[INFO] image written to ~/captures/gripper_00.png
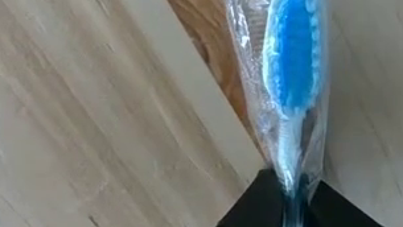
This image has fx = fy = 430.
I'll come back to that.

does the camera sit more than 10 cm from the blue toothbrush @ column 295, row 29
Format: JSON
{"result": false}
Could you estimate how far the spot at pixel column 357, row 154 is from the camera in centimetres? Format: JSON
{"result_cm": 10}
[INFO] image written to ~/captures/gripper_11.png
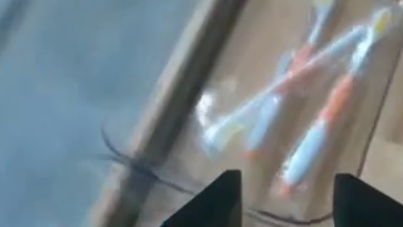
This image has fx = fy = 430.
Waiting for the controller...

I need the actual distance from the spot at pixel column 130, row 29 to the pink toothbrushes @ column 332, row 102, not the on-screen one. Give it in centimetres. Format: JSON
{"result_cm": 133}
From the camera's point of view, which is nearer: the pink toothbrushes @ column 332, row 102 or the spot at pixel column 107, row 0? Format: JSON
{"result": "pink toothbrushes @ column 332, row 102"}
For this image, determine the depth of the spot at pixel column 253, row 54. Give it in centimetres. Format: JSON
{"result_cm": 39}
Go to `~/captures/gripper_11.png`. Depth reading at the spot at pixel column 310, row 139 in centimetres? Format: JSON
{"result_cm": 34}
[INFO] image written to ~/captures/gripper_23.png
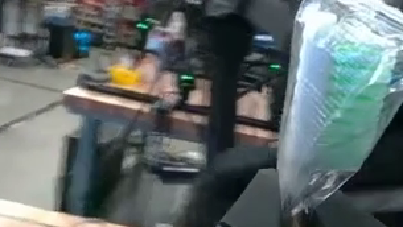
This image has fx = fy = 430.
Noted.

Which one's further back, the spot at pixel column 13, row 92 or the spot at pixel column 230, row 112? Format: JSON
{"result": "spot at pixel column 13, row 92"}
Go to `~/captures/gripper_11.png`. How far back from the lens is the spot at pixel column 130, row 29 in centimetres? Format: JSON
{"result_cm": 160}
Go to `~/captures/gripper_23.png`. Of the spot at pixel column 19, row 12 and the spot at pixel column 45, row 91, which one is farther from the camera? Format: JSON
{"result": "spot at pixel column 19, row 12"}
